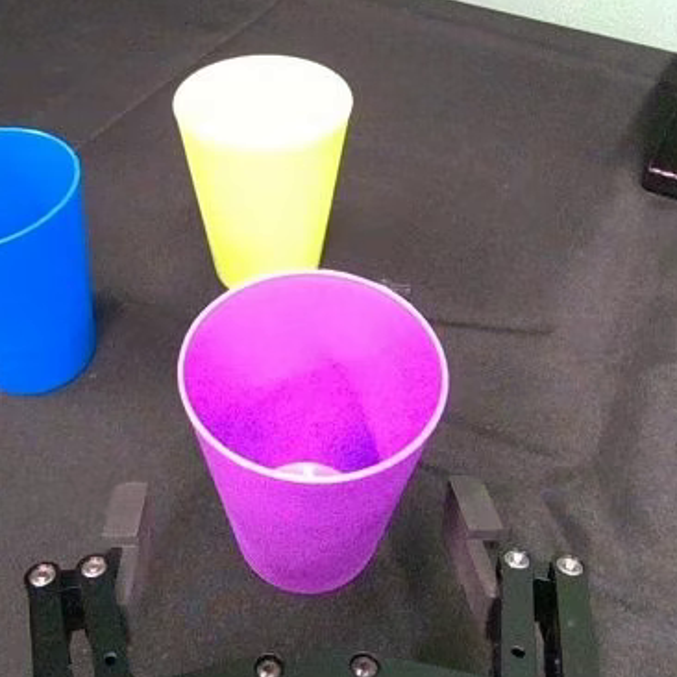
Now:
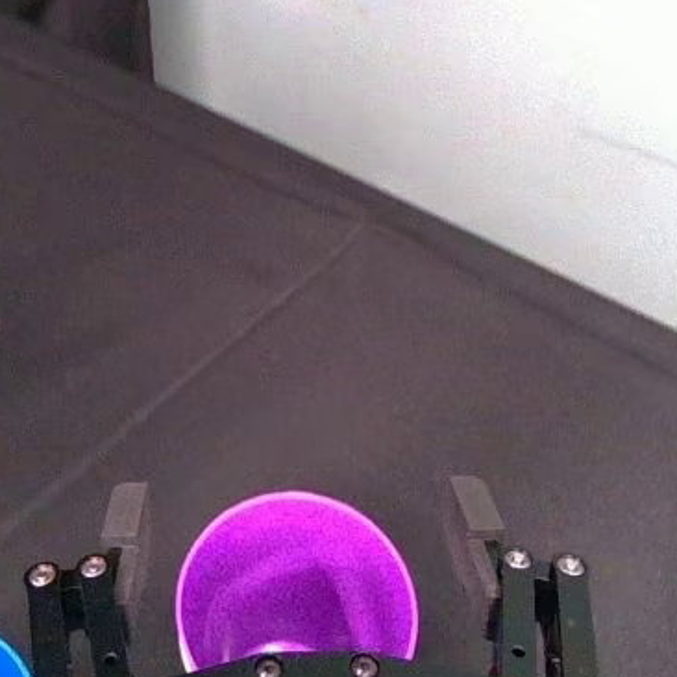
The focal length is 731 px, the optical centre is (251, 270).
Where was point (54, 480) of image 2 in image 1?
hidden
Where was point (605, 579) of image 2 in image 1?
[513, 167]
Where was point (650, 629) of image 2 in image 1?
[549, 189]
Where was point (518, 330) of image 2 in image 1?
[430, 37]
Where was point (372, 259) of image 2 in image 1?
[300, 8]
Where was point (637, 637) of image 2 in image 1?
[539, 194]
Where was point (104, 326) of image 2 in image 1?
[70, 71]
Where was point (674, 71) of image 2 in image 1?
out of view
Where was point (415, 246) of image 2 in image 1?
out of view
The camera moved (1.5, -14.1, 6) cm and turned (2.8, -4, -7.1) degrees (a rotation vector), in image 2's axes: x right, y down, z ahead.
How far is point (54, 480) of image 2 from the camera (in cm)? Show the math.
In image 1: hidden, so can't triangulate
Depth by eye ≈ 32.5 cm
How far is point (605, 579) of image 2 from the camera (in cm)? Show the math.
In image 1: (513, 167)
Lens distortion: small
Without the rotation = (513, 167) rotated by (-2.8, 4, 7.1) degrees = (580, 238)
Disparity in y = 238 - 579 = -341 px
Pixels from centre = 238 - 270 = -32 px
Depth = (focal length · move down - pixels from centre · move ahead) / disparity = (731 · (-14.1) - (-32) · 6) / (-341) = (-10307.1 - (-192)) / (-341) = -10115.1 / (-341) = 29.7 cm
